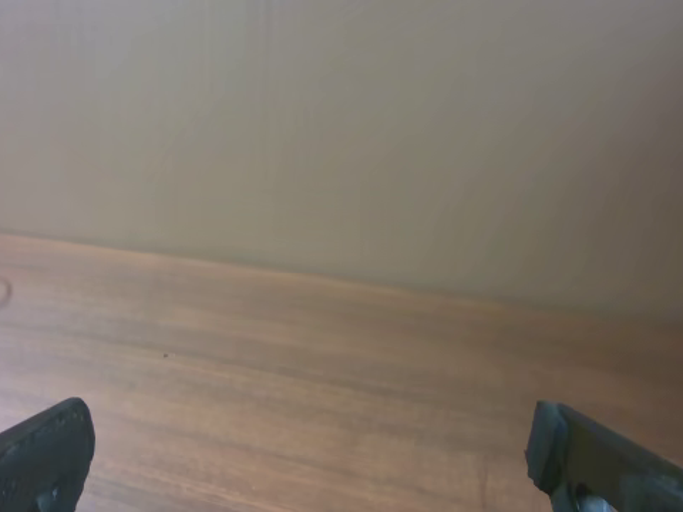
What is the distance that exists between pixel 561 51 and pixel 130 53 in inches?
21.10

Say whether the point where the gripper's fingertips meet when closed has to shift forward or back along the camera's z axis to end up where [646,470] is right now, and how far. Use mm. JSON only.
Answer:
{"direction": "back", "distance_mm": 27}

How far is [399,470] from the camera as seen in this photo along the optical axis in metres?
0.358

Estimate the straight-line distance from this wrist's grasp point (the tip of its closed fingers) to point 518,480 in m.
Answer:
0.328

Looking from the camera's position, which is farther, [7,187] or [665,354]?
[7,187]

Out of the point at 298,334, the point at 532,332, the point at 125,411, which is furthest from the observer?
the point at 532,332

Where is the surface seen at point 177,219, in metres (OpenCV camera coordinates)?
(-0.248, -0.055, 0.682)

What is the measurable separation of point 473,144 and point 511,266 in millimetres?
171

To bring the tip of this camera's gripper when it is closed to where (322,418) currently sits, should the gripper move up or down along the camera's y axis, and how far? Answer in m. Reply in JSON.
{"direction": "down", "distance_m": 0.107}

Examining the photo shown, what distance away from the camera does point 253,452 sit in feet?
1.182

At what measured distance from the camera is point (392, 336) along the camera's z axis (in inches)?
20.91

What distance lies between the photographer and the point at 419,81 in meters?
0.558

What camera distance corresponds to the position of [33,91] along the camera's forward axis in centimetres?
64.7

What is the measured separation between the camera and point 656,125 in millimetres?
535

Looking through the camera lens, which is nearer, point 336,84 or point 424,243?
point 336,84

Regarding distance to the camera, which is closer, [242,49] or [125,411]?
[125,411]

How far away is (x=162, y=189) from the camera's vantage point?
669 mm

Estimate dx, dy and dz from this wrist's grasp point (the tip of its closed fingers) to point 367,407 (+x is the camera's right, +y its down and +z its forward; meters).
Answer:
(0.028, 0.103, 0.325)

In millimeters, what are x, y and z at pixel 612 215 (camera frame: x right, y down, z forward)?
(331, -50, 578)

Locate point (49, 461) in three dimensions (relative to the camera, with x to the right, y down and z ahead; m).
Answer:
(-0.050, 0.035, 0.076)

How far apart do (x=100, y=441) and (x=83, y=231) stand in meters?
0.465

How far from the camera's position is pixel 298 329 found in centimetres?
53.2

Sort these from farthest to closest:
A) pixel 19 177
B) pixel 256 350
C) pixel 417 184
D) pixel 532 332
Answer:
pixel 19 177
pixel 417 184
pixel 532 332
pixel 256 350

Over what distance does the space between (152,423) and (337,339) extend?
214 millimetres

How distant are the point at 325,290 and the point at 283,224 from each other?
0.115 meters

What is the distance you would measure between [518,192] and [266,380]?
0.383m

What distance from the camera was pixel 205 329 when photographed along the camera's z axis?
51.8 centimetres
